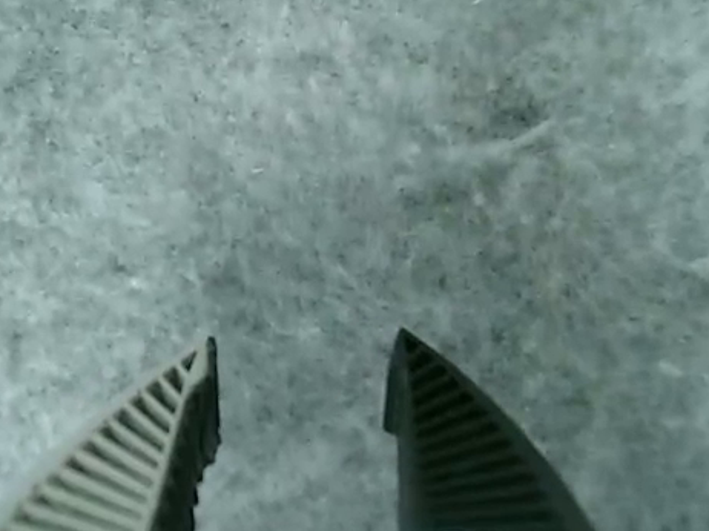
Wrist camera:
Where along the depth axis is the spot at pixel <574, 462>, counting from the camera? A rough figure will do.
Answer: approx. 160 mm
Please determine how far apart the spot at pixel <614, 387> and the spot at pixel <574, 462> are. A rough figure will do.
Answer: approx. 19 mm
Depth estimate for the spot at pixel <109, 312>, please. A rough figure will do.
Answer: approx. 162 mm
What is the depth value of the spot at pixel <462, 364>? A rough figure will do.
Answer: approx. 161 mm
